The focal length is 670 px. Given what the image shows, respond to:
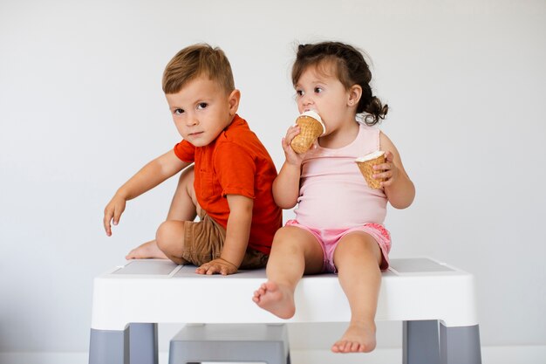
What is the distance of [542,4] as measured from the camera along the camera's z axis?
2377 mm

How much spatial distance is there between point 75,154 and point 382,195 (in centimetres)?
136

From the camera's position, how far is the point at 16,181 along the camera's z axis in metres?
2.42

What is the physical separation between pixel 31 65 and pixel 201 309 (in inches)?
59.9

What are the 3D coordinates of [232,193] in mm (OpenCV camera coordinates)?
(-82, 23, 1353)

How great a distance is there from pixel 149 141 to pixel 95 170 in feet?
0.75

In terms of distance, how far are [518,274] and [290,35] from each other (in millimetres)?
1202

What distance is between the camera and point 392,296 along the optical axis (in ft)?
4.07

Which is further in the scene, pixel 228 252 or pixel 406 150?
pixel 406 150

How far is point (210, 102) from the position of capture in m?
1.43

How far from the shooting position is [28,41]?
2.40 metres

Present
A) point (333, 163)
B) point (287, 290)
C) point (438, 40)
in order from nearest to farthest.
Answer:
1. point (287, 290)
2. point (333, 163)
3. point (438, 40)

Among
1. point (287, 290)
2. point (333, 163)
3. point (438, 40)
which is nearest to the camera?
point (287, 290)

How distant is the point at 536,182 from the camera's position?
7.93 ft

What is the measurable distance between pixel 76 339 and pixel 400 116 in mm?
1443

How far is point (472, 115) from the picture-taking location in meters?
2.39

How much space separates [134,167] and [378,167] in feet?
4.30

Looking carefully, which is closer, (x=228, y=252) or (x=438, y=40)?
(x=228, y=252)

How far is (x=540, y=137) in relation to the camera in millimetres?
2395

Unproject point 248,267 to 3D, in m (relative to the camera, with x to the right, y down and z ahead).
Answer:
(-0.05, 0.19, 1.47)

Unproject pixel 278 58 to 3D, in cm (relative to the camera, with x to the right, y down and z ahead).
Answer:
(2, -44, 238)

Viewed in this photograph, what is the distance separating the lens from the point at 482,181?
7.91 ft

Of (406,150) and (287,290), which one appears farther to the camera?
(406,150)
